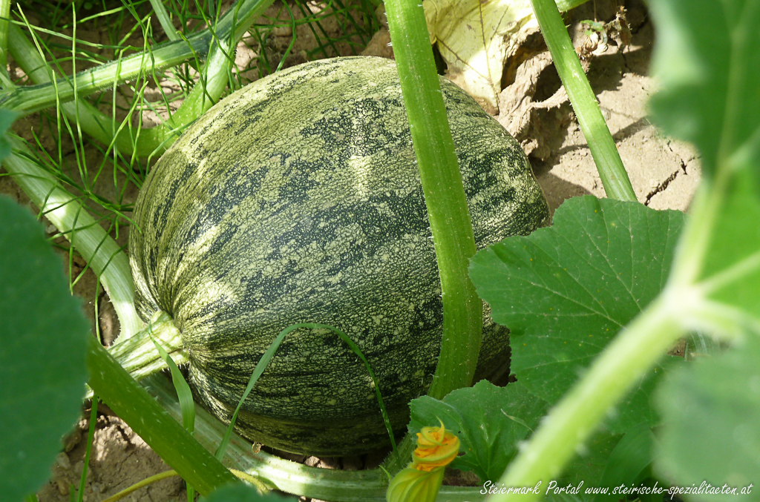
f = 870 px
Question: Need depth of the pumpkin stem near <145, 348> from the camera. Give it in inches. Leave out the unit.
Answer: 21.9

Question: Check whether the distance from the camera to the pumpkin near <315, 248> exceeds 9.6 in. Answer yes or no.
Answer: yes

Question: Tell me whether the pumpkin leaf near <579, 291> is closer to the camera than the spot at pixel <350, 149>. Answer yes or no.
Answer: yes

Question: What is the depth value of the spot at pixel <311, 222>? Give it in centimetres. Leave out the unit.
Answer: 50.4

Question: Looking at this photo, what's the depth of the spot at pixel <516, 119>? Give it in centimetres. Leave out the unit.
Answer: 70.6

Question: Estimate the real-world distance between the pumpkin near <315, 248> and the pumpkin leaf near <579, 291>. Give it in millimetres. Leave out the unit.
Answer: 154

